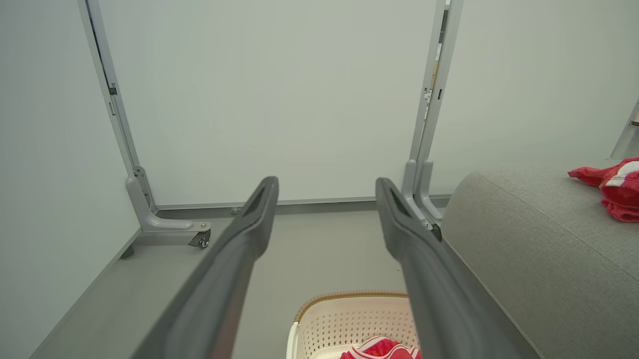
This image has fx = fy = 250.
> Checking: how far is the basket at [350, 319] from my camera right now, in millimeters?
around 509 mm
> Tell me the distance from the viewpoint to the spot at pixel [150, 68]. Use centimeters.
around 68.2 cm
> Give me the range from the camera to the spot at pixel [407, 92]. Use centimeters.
around 81.0 cm
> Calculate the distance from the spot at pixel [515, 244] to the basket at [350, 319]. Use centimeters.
around 36.8 cm
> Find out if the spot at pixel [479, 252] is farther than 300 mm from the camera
yes
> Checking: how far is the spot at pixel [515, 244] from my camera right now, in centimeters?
around 47.3 cm
